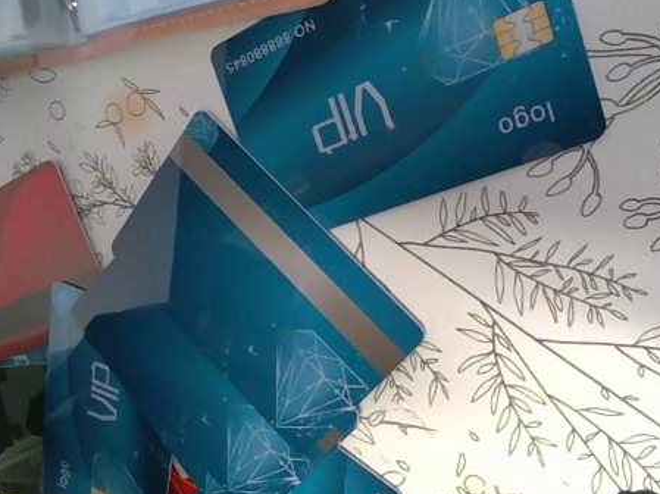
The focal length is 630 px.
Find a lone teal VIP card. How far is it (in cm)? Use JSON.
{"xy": [404, 71], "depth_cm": 14.3}
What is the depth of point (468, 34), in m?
0.14
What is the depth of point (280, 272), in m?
0.17
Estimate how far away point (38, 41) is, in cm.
17.4
